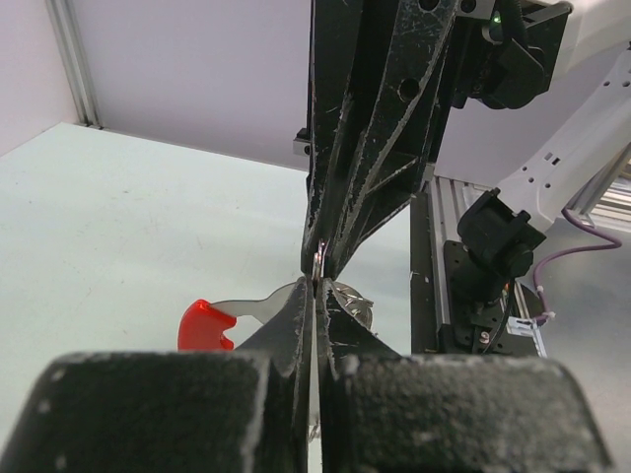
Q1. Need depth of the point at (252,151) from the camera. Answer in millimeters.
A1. 803 millimetres.

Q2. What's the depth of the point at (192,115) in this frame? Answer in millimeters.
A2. 775 millimetres.

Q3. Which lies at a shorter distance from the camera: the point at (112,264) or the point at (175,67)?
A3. The point at (112,264).

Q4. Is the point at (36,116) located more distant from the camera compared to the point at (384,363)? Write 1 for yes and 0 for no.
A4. 1

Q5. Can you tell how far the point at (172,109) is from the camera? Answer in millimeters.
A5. 774 millimetres.

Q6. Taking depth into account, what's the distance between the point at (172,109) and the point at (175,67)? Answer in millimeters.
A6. 87 millimetres.

